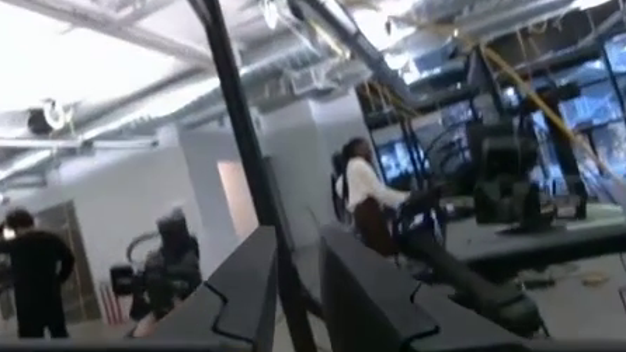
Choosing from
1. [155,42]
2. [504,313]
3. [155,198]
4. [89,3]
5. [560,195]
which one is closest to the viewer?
[560,195]

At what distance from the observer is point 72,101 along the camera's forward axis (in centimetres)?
465.4

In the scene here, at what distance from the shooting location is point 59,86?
13.921 ft

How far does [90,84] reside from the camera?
14.653 ft

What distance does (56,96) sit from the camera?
14.507 feet

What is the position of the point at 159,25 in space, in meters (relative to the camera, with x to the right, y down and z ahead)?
(-1.325, -1.294, 3.763)

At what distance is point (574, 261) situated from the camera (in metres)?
1.136

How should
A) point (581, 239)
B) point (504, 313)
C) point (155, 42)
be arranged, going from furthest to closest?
1. point (155, 42)
2. point (581, 239)
3. point (504, 313)

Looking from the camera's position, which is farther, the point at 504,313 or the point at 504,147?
the point at 504,313

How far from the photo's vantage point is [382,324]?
7.3 centimetres

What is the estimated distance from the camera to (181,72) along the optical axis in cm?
487.3

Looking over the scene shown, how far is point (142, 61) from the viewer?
4.373 metres

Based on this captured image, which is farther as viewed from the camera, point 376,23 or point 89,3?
point 376,23

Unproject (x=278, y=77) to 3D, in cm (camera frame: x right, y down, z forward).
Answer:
(-40.5, -112.5, 517.9)

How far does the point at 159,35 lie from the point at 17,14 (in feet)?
3.695

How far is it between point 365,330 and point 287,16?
14.525 ft

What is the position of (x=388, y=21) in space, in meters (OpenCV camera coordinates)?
(0.761, -1.597, 4.775)

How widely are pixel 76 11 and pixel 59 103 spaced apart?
1.833m

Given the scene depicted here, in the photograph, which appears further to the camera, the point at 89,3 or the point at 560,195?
the point at 89,3

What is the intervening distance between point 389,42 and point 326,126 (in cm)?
113.7

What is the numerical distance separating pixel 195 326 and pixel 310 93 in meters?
5.249

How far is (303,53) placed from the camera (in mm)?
4917

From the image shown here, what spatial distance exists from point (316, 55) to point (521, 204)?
465.6 cm
